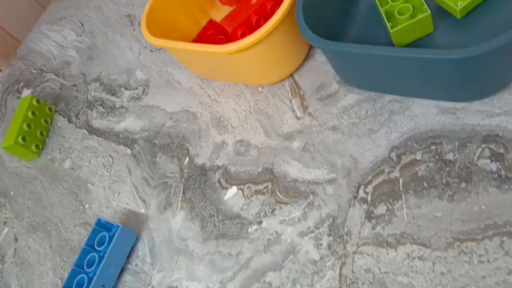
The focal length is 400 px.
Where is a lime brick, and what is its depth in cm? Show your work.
Position in the image: (26, 139)
Edge pixels: (18, 156), (41, 100)
Apparent span = √((41 - 18)² + (156 - 100)²) = 61 px
Physical span ≈ 6.8 cm
Distance = focal length · physical span / apparent span = 400 · 6.8 / 61 = 44.6 cm
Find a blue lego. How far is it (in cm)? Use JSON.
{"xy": [94, 274], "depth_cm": 32.5}
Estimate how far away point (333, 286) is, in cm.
26.4
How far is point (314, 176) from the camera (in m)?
0.311
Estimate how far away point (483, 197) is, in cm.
25.3
